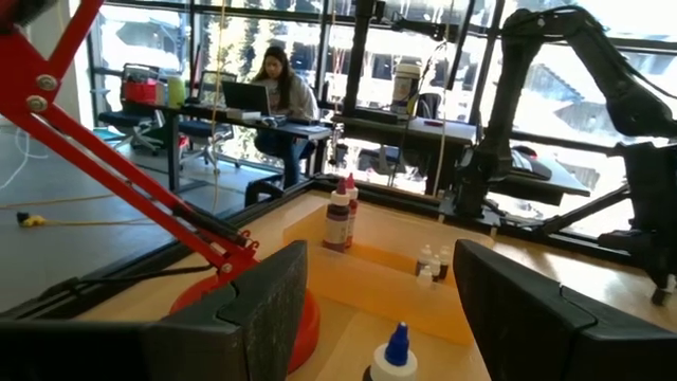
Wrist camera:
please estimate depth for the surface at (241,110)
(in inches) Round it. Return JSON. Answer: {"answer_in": 91}
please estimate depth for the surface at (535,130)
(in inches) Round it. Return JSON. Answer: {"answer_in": 124}
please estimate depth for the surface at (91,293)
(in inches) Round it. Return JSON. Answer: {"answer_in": 13}
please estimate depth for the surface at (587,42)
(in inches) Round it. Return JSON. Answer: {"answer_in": 21}
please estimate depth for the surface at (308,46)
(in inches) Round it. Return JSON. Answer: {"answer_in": 139}
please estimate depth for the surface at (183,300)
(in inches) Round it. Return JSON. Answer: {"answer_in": 13}
